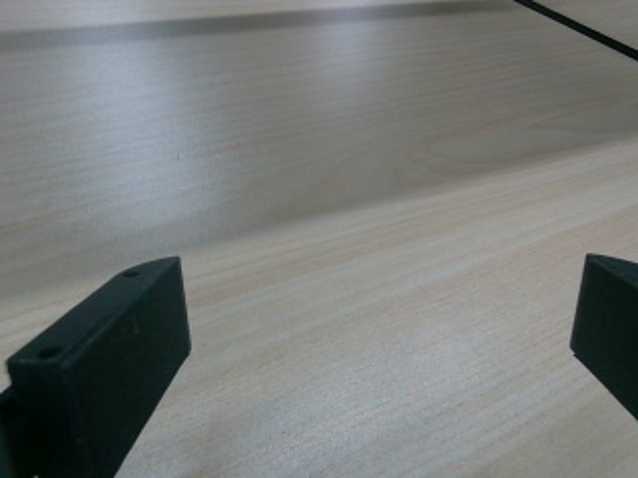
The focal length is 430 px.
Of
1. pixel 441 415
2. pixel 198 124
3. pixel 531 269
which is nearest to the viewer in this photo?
pixel 441 415

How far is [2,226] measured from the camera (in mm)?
167

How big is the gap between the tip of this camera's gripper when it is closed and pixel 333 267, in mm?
49

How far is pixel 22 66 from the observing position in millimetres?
252

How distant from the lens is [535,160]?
0.221 meters

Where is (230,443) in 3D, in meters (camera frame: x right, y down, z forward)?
(-0.024, 0.055, 0.117)

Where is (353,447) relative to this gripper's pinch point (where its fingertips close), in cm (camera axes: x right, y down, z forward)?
(-0.7, 4.9, 0.3)

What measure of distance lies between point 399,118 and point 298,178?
3.18 inches

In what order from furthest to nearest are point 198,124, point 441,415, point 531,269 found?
1. point 198,124
2. point 531,269
3. point 441,415

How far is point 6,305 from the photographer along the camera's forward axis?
5.64 inches

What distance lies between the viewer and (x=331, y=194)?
19.0 centimetres

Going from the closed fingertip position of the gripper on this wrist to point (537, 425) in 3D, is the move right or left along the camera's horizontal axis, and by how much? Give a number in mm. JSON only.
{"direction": "right", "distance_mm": 48}

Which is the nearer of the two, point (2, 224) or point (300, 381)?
point (300, 381)

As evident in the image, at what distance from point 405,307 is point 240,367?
0.059 m

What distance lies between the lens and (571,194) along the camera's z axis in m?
0.202

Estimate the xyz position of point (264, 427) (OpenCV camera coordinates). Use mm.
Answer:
(-15, 52, 120)

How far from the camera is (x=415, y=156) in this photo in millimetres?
216

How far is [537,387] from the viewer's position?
0.131 meters

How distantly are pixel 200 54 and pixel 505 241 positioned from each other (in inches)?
8.62

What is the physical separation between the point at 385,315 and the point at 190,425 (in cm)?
6.9

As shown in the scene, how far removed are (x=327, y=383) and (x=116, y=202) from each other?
11.3 centimetres

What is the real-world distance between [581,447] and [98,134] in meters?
0.229

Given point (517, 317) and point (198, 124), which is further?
point (198, 124)

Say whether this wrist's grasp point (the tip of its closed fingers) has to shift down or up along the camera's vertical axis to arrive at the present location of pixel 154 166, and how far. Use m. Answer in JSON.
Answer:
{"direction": "up", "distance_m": 0.040}

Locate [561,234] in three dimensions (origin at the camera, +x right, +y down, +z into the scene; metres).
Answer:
(0.105, -0.002, 0.181)

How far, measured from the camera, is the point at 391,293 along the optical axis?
0.154 meters

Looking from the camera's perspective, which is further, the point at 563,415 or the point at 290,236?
the point at 290,236
